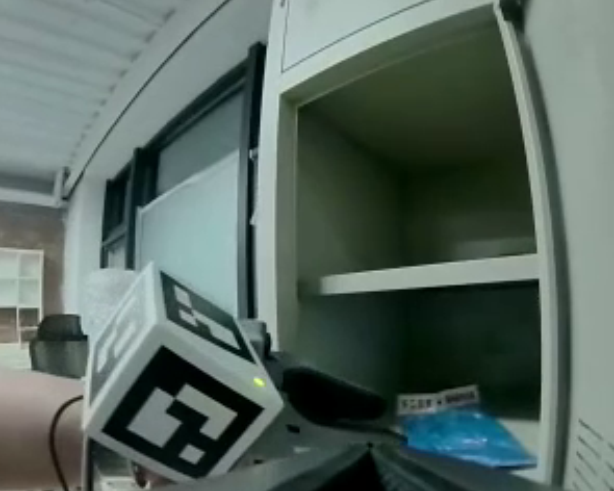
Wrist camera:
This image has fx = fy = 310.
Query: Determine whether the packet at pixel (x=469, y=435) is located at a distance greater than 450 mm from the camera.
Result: No
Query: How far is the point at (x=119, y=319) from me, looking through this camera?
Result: About 151 mm
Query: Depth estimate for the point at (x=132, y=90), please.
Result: About 2342 mm
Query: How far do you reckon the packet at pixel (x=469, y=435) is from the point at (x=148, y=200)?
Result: About 3173 mm
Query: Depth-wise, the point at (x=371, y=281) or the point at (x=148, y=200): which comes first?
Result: The point at (x=371, y=281)
